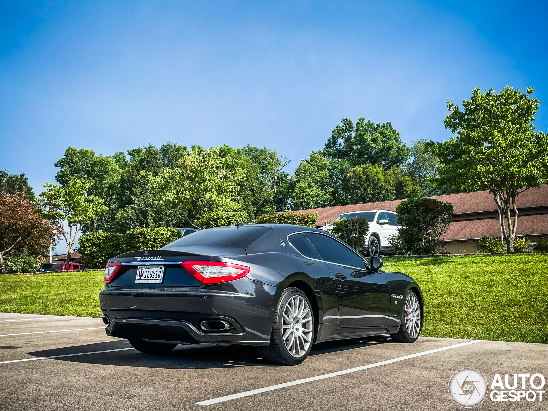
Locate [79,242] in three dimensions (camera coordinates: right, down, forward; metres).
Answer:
(-9.91, 1.87, 25.25)

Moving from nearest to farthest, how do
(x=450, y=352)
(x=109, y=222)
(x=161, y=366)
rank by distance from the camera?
(x=161, y=366) < (x=450, y=352) < (x=109, y=222)

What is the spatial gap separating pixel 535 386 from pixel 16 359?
5.10 metres

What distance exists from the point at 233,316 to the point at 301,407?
1.33 m

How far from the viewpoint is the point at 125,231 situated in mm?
54466

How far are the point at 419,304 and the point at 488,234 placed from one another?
82.9ft

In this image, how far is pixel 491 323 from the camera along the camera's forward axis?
352 inches

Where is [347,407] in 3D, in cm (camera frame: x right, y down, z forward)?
(51, 142, 347)

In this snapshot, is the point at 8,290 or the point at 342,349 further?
the point at 8,290

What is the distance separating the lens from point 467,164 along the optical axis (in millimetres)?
18861

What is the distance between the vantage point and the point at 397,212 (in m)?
18.3

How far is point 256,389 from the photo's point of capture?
3.94 meters

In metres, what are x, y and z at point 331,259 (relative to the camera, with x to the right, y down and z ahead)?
(0.71, 0.66, 6.08)

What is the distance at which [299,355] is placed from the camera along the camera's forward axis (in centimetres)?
509

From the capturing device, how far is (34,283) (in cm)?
2001

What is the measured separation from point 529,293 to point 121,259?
910 cm

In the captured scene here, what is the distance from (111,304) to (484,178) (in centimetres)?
1644

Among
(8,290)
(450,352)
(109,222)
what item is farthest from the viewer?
(109,222)

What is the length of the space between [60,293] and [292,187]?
165ft

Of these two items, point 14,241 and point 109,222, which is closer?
point 14,241

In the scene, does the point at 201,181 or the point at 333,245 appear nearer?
the point at 333,245

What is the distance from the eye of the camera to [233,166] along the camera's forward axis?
61.8 m

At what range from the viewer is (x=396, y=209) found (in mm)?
18220
